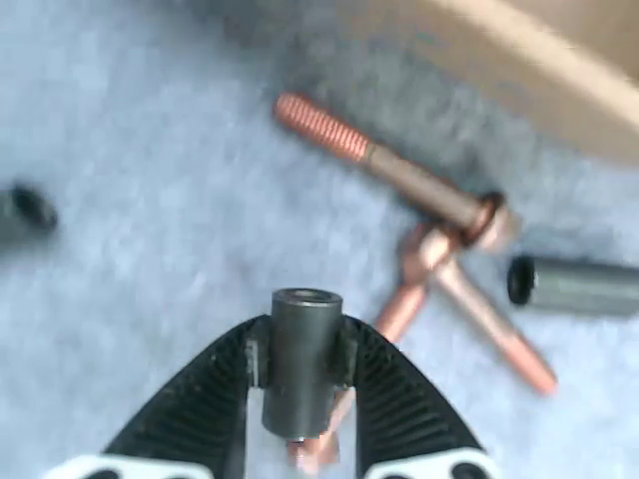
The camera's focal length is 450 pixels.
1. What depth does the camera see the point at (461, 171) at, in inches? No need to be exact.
Somewhere near 5 in.
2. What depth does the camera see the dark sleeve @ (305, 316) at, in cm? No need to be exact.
10 cm.
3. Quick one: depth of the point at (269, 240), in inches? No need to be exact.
The point at (269, 240) sits about 5 in away.
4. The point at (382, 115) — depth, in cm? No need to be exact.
Around 13 cm.
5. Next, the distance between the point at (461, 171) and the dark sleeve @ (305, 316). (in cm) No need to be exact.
About 6 cm apart.
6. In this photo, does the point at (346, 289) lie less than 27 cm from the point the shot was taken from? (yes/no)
yes
